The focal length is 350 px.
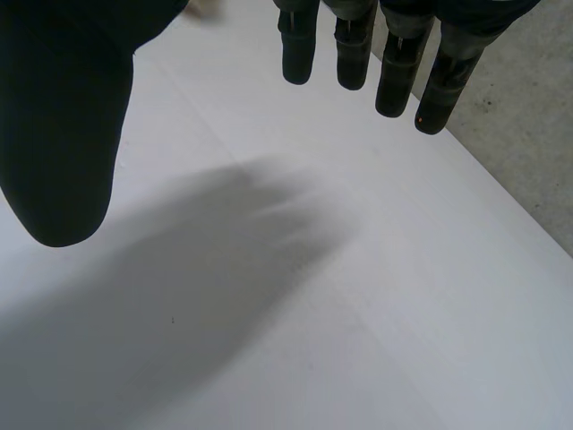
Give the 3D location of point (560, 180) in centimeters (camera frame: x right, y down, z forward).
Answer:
(46.2, -5.3, 58.3)

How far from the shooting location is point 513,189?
2.048 feet

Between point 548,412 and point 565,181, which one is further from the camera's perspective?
point 565,181

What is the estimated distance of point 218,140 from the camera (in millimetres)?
247

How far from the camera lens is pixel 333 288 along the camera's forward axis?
22.2 centimetres

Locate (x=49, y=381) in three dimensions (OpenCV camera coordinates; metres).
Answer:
(-0.078, 0.057, 0.117)

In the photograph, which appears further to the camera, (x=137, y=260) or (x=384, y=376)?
(x=384, y=376)

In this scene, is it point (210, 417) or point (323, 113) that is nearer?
point (210, 417)

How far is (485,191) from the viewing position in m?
0.549

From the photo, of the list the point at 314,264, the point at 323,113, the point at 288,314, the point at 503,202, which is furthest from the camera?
the point at 503,202

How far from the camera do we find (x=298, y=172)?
279mm

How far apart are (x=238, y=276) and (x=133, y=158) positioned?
87 mm

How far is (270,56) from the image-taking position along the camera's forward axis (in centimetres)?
39.7

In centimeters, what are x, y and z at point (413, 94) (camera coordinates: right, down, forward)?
(25.0, -22.6, 67.6)

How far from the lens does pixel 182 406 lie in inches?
5.29

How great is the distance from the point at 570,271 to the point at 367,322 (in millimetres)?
510

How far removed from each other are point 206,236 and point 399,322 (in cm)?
14.2

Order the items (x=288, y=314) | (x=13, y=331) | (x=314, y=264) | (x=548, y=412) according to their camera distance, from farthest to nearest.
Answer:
(x=548, y=412)
(x=314, y=264)
(x=288, y=314)
(x=13, y=331)

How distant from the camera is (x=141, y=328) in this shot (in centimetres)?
14.4

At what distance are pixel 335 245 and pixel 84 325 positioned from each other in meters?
0.162

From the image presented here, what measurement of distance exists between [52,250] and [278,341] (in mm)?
110

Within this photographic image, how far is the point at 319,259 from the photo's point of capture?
23.1 centimetres

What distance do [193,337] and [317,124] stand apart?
0.832 feet
